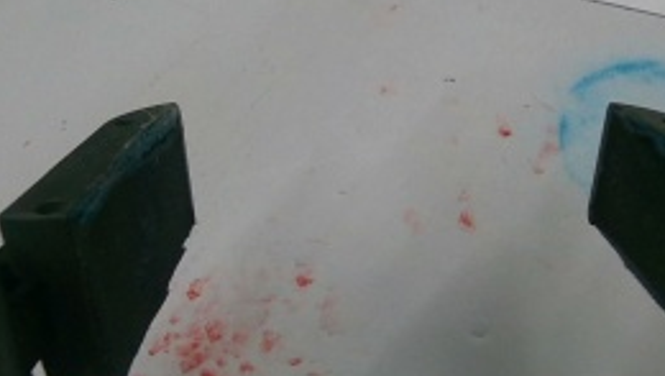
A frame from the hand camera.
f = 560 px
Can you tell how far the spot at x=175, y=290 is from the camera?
Its depth is about 6.3in.

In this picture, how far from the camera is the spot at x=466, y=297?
Roughly 5.2in from the viewpoint.

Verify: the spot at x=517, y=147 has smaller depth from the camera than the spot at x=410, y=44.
Yes

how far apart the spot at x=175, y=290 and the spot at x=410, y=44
Looks like 4.2in.

